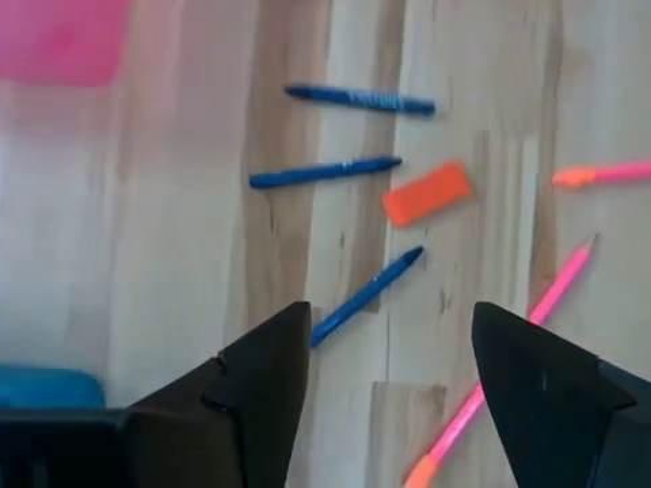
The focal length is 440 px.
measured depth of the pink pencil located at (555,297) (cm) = 25
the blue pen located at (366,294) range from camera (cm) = 26
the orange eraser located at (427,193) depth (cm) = 26
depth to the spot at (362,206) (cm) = 26
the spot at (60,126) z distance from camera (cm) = 27
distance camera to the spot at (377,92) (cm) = 26
